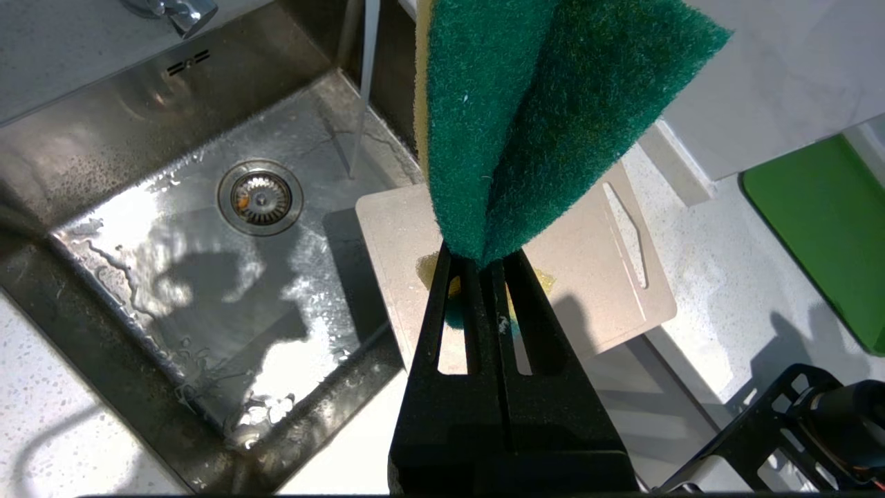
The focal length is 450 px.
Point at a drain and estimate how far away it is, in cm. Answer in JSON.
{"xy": [259, 191], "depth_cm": 64.6}
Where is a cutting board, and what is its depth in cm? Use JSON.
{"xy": [610, 296], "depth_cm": 56.6}
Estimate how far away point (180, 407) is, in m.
0.513
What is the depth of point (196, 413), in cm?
54.4
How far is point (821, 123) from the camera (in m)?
0.456
